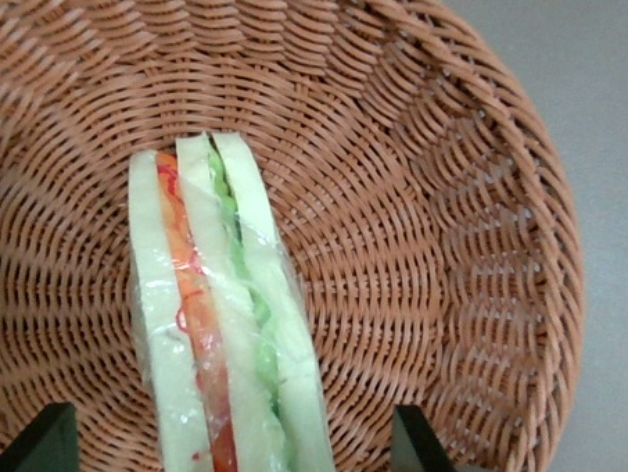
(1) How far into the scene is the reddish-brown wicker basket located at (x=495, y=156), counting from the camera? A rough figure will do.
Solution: The camera is 207 millimeters from the reddish-brown wicker basket located at (x=495, y=156).
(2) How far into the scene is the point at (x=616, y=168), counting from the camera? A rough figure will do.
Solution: The camera is 265 millimeters from the point at (x=616, y=168).
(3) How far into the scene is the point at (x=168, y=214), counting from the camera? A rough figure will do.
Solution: The camera is 185 millimeters from the point at (x=168, y=214).
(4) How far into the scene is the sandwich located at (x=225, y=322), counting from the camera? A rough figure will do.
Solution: The camera is 163 millimeters from the sandwich located at (x=225, y=322).
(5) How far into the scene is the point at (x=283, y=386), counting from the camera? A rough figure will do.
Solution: The camera is 157 millimeters from the point at (x=283, y=386).
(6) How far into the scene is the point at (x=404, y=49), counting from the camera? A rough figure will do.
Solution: The camera is 204 millimeters from the point at (x=404, y=49).
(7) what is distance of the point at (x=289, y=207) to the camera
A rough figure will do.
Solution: The camera is 237 millimeters from the point at (x=289, y=207).
